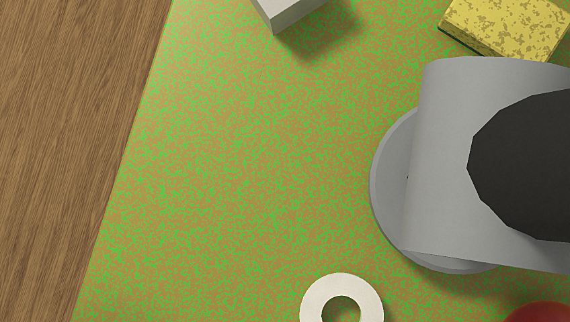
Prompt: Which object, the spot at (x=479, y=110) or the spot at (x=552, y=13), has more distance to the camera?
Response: The spot at (x=552, y=13)

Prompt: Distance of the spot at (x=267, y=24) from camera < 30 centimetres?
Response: No

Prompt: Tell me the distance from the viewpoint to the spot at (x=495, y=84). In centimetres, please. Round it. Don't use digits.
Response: Forty-eight centimetres

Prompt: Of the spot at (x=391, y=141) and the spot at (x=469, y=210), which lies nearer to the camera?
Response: The spot at (x=469, y=210)

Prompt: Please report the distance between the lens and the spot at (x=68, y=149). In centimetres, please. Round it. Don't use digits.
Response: One hundred fifty-one centimetres

